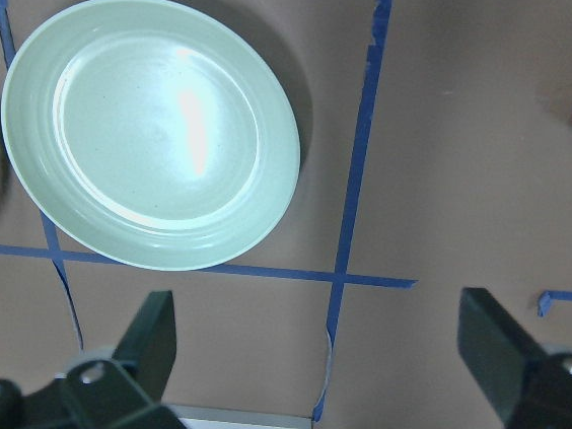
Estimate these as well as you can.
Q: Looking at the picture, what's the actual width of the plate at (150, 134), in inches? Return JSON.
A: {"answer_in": 7.5}
